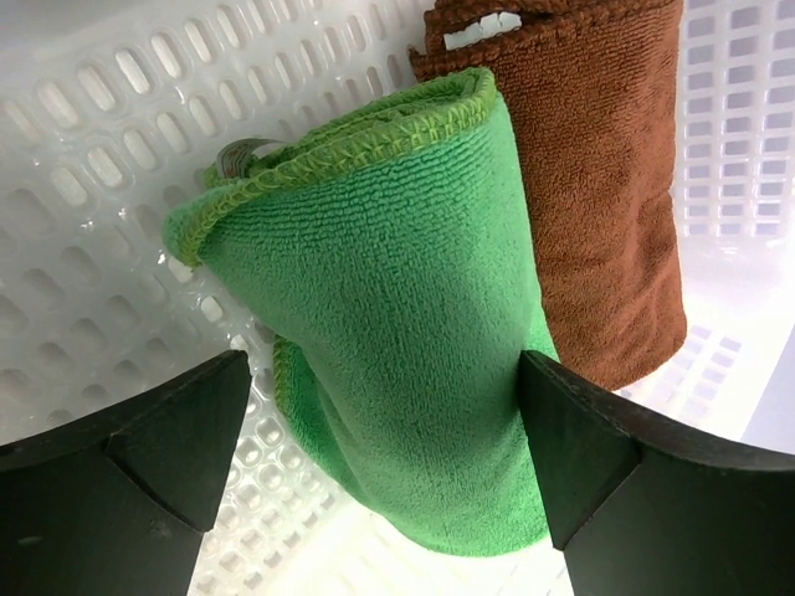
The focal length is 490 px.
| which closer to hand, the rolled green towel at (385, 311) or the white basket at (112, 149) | the rolled green towel |
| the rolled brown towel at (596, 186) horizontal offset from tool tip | right by 6.6 centimeters |
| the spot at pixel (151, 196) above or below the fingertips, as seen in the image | above |
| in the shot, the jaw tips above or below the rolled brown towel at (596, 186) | below |
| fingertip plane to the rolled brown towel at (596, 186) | 4.0 centimeters |
